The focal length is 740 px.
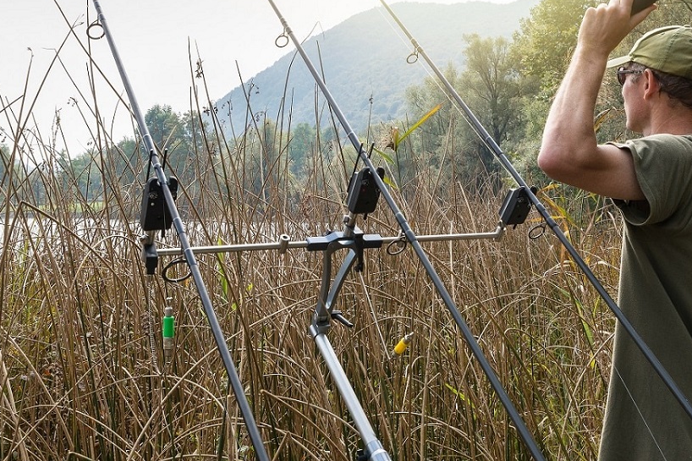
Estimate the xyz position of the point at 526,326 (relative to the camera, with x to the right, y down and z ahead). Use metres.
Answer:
(0.81, 0.42, 3.31)

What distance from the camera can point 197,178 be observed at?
8.22ft

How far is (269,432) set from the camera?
2039mm

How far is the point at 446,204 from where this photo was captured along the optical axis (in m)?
4.01

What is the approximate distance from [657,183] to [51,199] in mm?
1831

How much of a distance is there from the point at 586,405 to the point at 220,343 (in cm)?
203

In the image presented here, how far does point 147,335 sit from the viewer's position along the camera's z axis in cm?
224

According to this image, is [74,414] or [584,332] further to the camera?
[584,332]

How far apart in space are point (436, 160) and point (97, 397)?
1514 cm

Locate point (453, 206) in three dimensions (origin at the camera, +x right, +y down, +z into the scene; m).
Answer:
(0.60, -0.13, 4.12)

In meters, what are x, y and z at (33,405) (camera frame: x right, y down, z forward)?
(-0.73, 0.40, 1.86)

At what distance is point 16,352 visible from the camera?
1.97 meters

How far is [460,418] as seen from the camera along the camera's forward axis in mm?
2420

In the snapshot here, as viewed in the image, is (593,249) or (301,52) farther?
(593,249)

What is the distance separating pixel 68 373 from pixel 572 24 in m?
24.6

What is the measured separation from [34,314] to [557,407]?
1868 mm

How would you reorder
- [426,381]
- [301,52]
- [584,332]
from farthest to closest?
[584,332] > [426,381] > [301,52]

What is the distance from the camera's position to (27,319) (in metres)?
2.35

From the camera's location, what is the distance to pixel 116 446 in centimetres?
173

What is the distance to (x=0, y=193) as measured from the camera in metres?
1.98

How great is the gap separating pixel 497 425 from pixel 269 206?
1151 millimetres

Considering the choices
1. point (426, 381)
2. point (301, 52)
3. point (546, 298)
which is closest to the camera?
point (301, 52)

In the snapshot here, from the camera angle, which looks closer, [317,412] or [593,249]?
[317,412]
